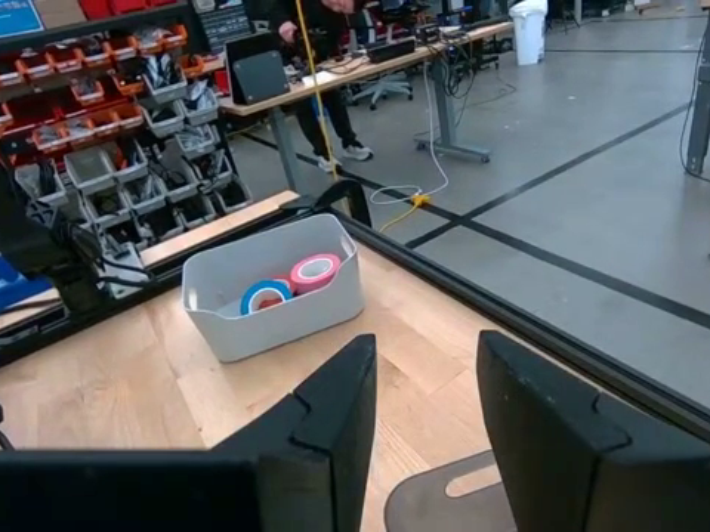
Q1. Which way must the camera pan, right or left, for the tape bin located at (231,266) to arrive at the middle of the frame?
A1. Left

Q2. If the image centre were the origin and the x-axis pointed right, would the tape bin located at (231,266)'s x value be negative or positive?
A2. Negative

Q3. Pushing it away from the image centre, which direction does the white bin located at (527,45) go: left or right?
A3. Right

